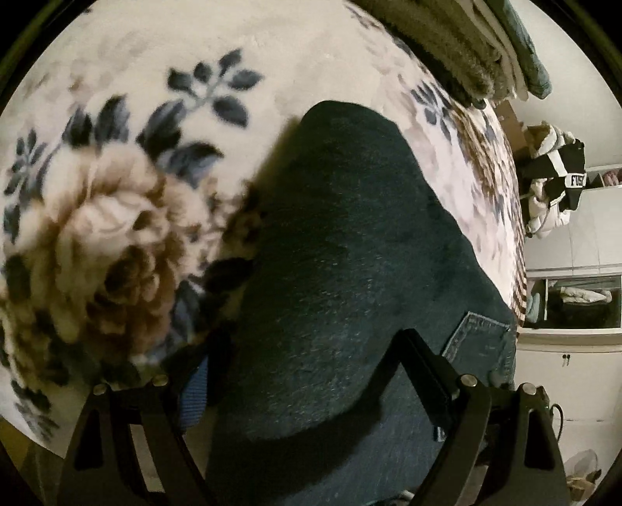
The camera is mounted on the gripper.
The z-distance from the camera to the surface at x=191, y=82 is 79mm.
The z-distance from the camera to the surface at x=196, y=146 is 87mm.
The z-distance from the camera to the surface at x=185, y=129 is 83mm.
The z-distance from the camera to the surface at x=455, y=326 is 122mm.
